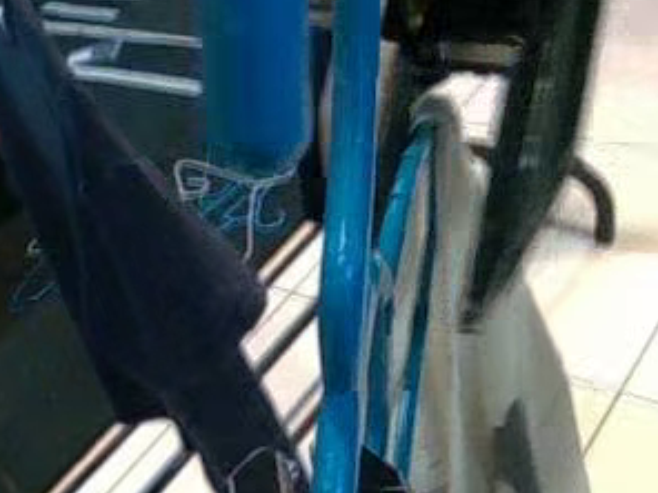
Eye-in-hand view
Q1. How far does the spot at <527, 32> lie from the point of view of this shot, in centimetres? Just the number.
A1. 19.9

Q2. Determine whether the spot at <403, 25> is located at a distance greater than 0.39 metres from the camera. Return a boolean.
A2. false

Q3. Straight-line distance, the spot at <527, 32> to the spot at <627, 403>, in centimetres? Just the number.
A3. 113.7

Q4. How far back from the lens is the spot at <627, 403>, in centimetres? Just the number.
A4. 124.5

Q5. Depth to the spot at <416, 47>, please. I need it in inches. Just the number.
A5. 8.2

